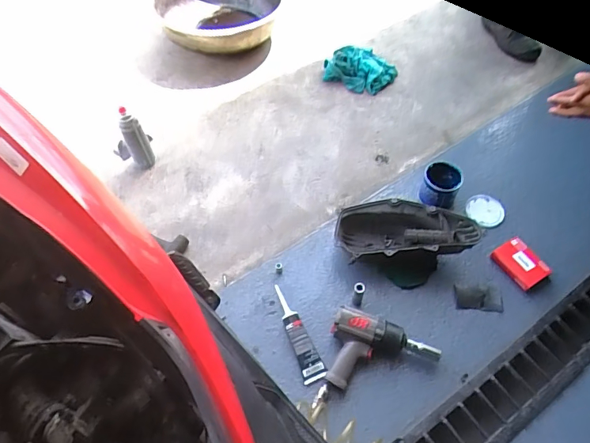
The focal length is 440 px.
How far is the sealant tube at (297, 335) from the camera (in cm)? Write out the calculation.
Endpoints: (278, 285), (313, 383)
True size ≈ 24.7 cm
Size in the image = √((313 − 278)² + (383 − 285)²) = 104 px
Depth = focal length × true size / size in the image = 440 × 24.7 / 104 = 104.5 cm
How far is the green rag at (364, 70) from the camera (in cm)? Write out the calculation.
Endpoints: (326, 58), (391, 83)
True size ≈ 24.3 cm
Size in the image = √((391 − 326)² + (83 − 58)²) = 70 px
Depth = focal length × true size / size in the image = 440 × 24.3 / 70 = 152.7 cm
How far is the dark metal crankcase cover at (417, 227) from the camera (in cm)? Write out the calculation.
Endpoints: (334, 237), (479, 225)
True size ≈ 37.1 cm
Size in the image = √((479 − 334)² + (237 − 225)²) = 145 px
Depth = focal length × true size / size in the image = 440 × 37.1 / 145 = 112.6 cm
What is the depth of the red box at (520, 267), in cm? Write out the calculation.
Endpoints: (501, 244), (539, 282)
True size ≈ 13.9 cm
Size in the image = √((539 − 501)² + (282 − 244)²) = 54 px
Depth = focal length × true size / size in the image = 440 × 13.9 / 54 = 113.3 cm
